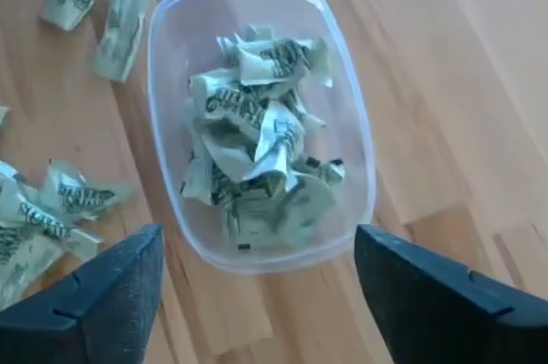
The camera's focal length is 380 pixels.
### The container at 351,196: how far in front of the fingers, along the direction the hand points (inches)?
Approximately 4.0 inches.

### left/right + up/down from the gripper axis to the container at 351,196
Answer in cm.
In gripper coordinates, pointing the fingers straight at the container at 351,196 calls for a shift of 6.0 centimeters right and 3.2 centimeters down.

